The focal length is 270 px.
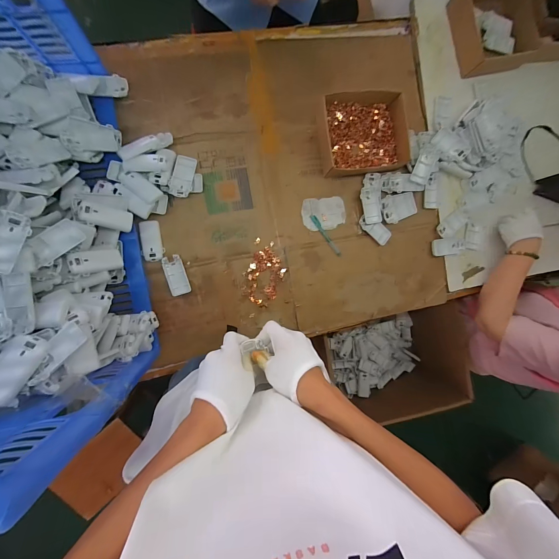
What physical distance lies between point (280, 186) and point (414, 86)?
455 millimetres

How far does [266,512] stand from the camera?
24.0 cm

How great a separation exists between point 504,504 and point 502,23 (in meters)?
1.071

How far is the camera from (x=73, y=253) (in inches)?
20.00

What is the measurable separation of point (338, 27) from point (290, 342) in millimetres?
827

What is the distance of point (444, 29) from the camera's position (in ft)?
2.327

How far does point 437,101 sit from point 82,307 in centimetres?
95.6

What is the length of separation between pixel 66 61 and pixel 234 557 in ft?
2.757

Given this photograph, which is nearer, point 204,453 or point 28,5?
point 204,453

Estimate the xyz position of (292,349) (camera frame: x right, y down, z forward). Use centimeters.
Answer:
(1.7, 9.3, 36.1)

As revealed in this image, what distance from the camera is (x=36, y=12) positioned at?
1.473ft

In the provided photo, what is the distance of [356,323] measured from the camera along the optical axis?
2.420 ft

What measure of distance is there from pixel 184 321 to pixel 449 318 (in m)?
0.864

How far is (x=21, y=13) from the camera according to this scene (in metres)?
0.448

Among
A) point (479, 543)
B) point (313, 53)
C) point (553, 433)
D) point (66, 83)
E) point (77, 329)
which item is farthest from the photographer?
point (553, 433)

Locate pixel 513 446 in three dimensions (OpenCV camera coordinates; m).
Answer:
(1.187, 0.849, 1.387)

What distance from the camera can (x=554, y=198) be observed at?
75.4cm

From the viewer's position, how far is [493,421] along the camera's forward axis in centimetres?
145.8

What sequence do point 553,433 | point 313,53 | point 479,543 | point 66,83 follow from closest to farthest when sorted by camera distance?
1. point 479,543
2. point 66,83
3. point 313,53
4. point 553,433

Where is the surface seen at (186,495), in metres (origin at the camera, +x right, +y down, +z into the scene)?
(-0.088, 0.205, 0.259)

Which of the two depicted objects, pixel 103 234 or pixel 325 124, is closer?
pixel 103 234

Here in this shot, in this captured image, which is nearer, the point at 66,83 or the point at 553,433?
the point at 66,83

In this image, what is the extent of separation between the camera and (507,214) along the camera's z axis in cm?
73.1
